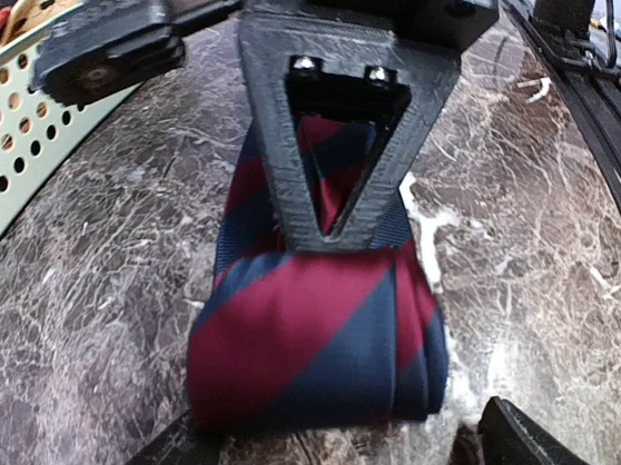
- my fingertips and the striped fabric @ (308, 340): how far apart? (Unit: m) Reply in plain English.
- The distance separating the striped fabric @ (308, 340) from the fingertips is 0.034 m.
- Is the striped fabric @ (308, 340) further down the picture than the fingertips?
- No.
